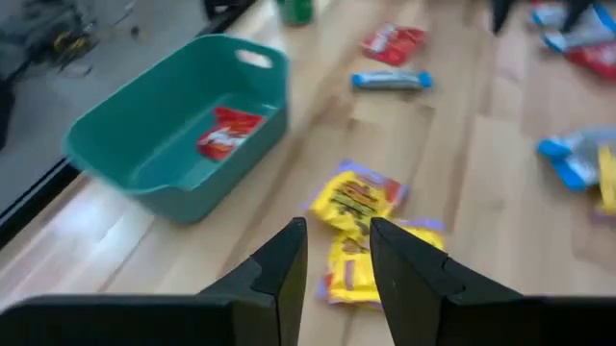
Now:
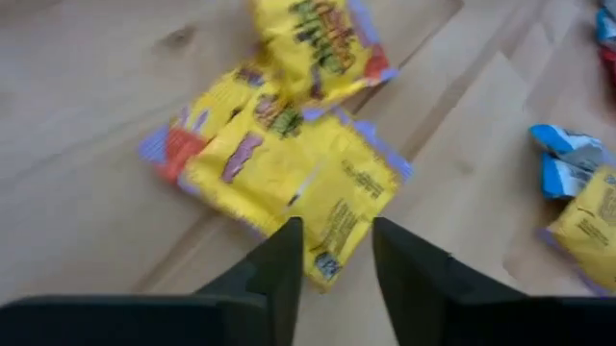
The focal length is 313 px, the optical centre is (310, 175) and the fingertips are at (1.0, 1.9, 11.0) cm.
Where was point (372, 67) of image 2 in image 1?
[391, 193]
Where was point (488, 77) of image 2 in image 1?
[480, 138]
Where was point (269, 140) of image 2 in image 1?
[357, 258]
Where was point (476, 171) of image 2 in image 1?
[507, 202]
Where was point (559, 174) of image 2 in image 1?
[574, 170]
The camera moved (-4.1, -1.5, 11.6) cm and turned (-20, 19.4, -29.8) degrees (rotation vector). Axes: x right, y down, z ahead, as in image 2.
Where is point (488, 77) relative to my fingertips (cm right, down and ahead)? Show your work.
Same point in image 1: (480, 138)
Lens distortion: small
With the camera's turn undone = (480, 138) rotated by (20, -19.4, 29.8) degrees = (392, 96)
Shift in x = 392 - 488 = -96 px
Pixels from centre = 392 - 310 = 82 px
Depth = (focal length · move right - pixels from centre · move ahead) / shift = (313 · (-4.1) - 82 · 11.6) / (-96) = (-1283.3 - 951.2) / (-96) = -2234.5 / (-96) = 23.3 cm
Right of the camera ≈ 13.4 cm
Down from the camera ≈ -7.4 cm
Offset = (right, down, depth) - fingertips = (13.4, -7.4, 23.3) - (1.0, 1.9, 11.0) = (12.4, -9.3, 12.3) cm
Would the fingertips close on that exact spot? no
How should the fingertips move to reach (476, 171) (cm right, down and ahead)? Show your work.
Same point in image 1: (507, 202)
Lens distortion: small
With the camera's turn undone = (507, 202) rotated by (20, -19.4, 29.8) degrees = (376, 156)
Shift in x = 376 - 476 = -100 px
Pixels from centre = 376 - 310 = 66 px
Depth = (focal length · move right - pixels from centre · move ahead) / shift = (313 · (-4.1) - 66 · 11.6) / (-100) = (-1283.3 - 765.6) / (-100) = -2048.9 / (-100) = 20.5 cm
Right of the camera = (x - centre x) · depth / focal length = (476 - 310) · 20.5 / 313 = 10.9 cm
Down from the camera = (y - centre y) · depth / focal length = (171 - 175) · 20.5 / 313 = -0.3 cm
Offset = (right, down, depth) - fingertips = (10.9, -0.3, 20.5) - (1.0, 1.9, 11.0) = (9.9, -2.2, 9.5) cm
Would the fingertips close on that exact spot? no
